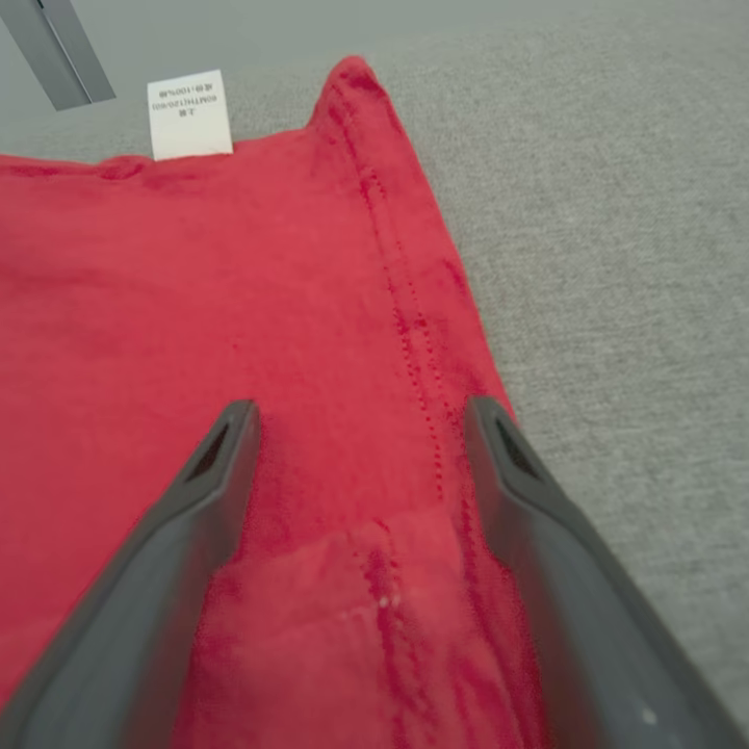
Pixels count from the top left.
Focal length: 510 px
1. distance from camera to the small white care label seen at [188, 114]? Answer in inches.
6.8 in.
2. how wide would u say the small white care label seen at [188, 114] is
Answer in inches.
1.0 in.
